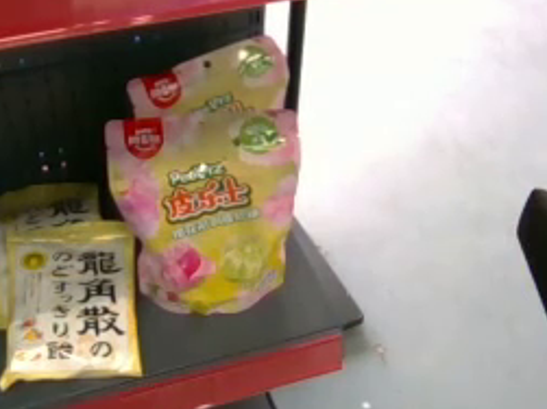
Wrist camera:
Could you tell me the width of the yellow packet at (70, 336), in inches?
It's about 4.8 inches across.

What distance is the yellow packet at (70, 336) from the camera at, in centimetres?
About 69.3 centimetres from the camera.

